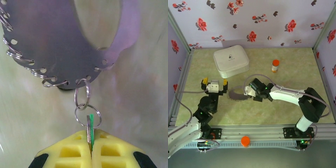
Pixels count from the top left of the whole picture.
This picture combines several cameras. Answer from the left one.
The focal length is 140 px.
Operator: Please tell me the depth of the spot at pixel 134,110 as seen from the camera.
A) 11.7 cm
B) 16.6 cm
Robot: B)
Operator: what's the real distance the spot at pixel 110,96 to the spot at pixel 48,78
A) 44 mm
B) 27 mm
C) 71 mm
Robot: C)
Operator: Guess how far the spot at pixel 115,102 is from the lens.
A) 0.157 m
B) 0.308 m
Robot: A)
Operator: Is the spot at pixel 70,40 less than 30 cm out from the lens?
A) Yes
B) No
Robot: A)
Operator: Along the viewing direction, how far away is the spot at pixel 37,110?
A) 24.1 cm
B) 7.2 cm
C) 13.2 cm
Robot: C)
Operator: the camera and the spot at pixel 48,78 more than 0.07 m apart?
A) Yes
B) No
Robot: A)
